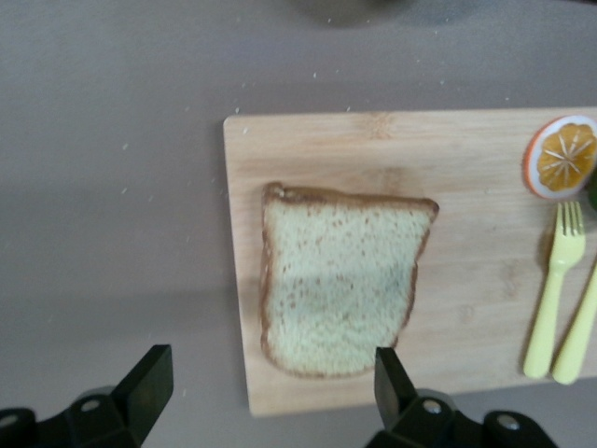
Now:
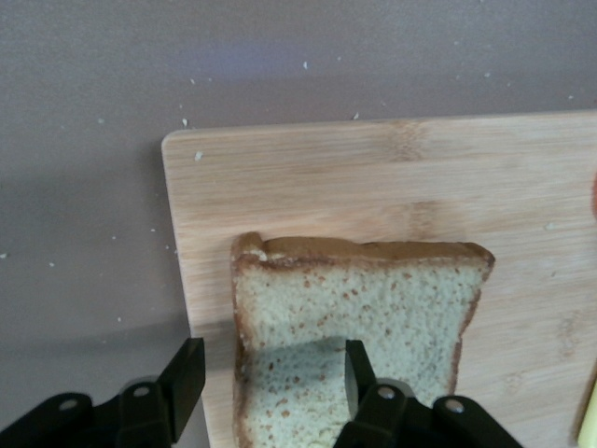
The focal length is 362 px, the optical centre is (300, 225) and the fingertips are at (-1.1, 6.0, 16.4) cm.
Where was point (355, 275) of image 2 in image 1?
[341, 210]
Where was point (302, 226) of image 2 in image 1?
[309, 180]
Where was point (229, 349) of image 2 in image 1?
[257, 262]
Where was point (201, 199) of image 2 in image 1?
[246, 158]
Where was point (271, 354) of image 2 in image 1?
[285, 261]
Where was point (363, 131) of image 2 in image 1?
[350, 118]
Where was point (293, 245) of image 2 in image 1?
[301, 189]
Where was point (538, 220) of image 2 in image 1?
[479, 186]
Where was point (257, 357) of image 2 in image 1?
[275, 261]
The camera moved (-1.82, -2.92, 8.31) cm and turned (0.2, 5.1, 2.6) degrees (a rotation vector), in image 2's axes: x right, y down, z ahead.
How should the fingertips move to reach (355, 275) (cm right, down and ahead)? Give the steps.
In image 1: (341, 210)
Lens distortion: small
Without the rotation = (341, 210) rotated by (-0.2, -5.1, -2.6) degrees = (308, 210)
Shift in y = 210 - 275 = -65 px
Pixels from centre = 210 - 225 = -15 px
Depth = (focal length × move down - pixels from centre × move ahead) / shift = (362 × (-2.92) - (-15) × 8.31) / (-65) = (-1057.04 - (-124.65)) / (-65) = -932.39 / (-65) = 14.3 cm
Right of the camera = (x - centre x) × depth / focal length = (355 - 300) × 14.3 / 362 = 2.2 cm
Down from the camera = (y - centre y) × depth / focal length = (275 - 225) × 14.3 / 362 = 2.0 cm
Offset = (right, down, depth) - fingertips = (2.2, 2.0, 14.3) - (-1.1, 6.0, 16.4) = (3.3, -4.0, -2.1) cm
Would the fingertips close on that exact spot? no
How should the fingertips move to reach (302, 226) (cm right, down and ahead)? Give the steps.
In image 1: (309, 180)
Lens distortion: small
Without the rotation = (309, 180) rotated by (-0.2, -5.1, -2.6) degrees = (275, 182)
Shift in y = 182 - 226 = -44 px
Pixels from centre = 182 - 225 = -43 px
Depth = (focal length × move down - pixels from centre × move ahead) / shift = (362 × (-2.92) - (-43) × 8.31) / (-44) = (-1057.04 - (-357.33)) / (-44) = -699.71 / (-44) = 15.9 cm
Right of the camera = (x - centre x) × depth / focal length = (302 - 300) × 15.9 / 362 = 0.1 cm
Down from the camera = (y - centre y) × depth / focal length = (226 - 225) × 15.9 / 362 = 0.0 cm
Offset = (right, down, depth) - fingertips = (0.1, 0.0, 15.9) - (-1.1, 6.0, 16.4) = (1.2, -6.0, -0.5) cm
Would the fingertips close on that exact spot? no
